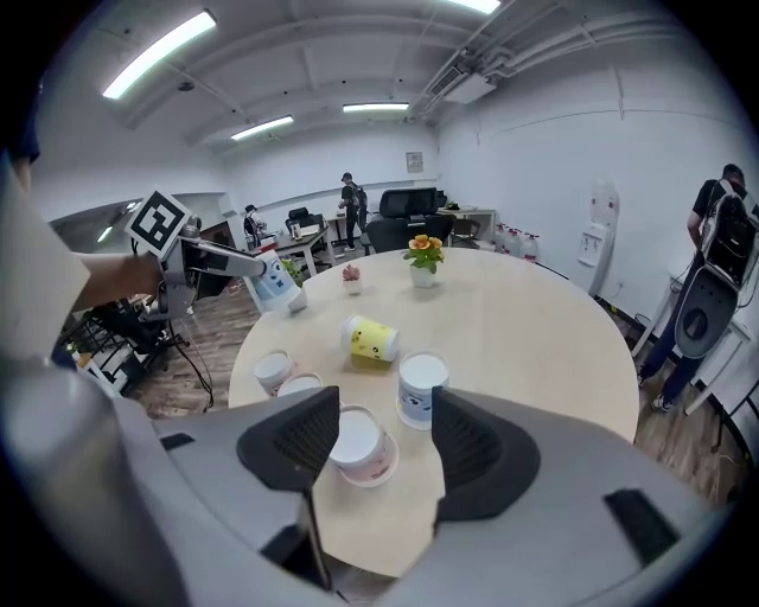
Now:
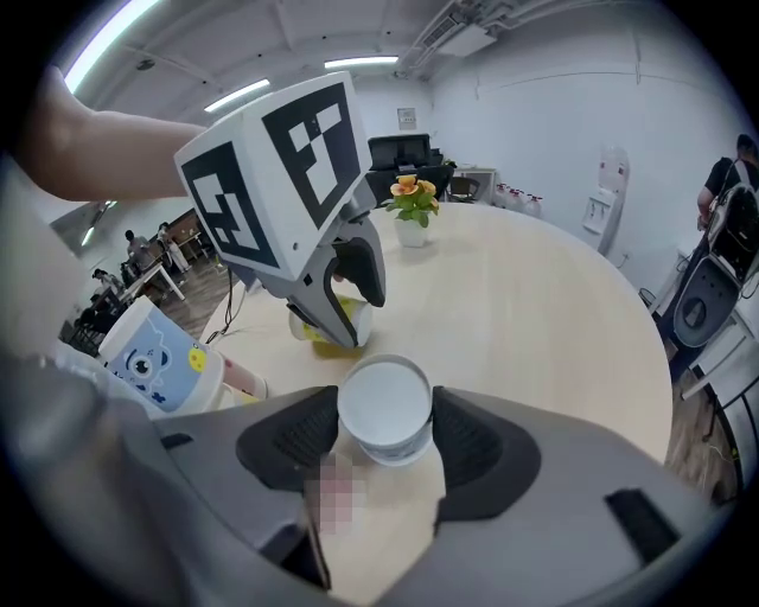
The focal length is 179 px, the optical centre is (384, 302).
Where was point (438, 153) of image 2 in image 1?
[442, 195]
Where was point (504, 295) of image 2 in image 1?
[493, 325]
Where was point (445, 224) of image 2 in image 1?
[450, 268]
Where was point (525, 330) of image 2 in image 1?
[508, 349]
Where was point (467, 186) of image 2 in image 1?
[469, 227]
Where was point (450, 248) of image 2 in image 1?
[452, 289]
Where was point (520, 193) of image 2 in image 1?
[518, 232]
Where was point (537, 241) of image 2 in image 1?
[525, 281]
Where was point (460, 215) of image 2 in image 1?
[463, 260]
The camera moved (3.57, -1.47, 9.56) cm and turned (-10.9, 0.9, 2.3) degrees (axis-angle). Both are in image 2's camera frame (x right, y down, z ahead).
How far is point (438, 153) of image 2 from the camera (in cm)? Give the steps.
In image 1: (442, 195)
Lens distortion: too large to triangulate
Estimated depth ≈ 347.9 cm
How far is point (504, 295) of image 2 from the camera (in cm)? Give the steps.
In image 1: (493, 325)
Lens distortion: too large to triangulate
Estimated depth ≈ 24.4 cm
